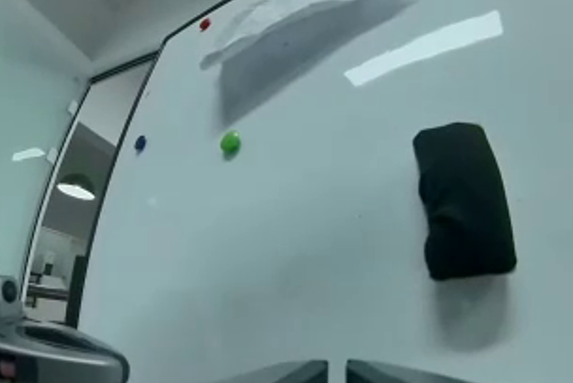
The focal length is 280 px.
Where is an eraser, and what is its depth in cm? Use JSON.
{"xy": [464, 202], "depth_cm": 17.3}
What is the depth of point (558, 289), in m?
0.161
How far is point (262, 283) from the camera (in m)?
0.264
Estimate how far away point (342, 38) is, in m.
0.329
